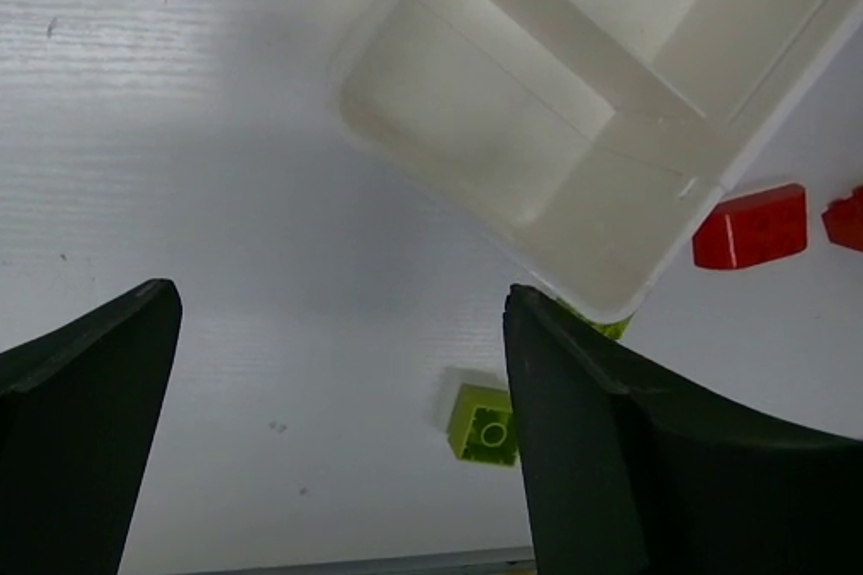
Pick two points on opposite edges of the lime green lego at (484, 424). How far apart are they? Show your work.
Actual size ≈ 3.6 cm
Opposite edges: (479, 461), (491, 388)
Size in pixels = √((491 - 479)² + (461 - 388)²) = 74 px
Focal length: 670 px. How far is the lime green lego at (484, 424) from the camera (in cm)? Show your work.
Distance = focal length · actual size / size in pixels = 670 · 3.6 / 74 = 32.6 cm
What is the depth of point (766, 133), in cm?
24.3
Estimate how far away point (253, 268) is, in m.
0.315
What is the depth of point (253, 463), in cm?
33.9
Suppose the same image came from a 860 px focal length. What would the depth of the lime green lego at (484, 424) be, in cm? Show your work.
Distance = focal length · actual size / size in pixels = 860 · 3.6 / 74 = 41.8 cm
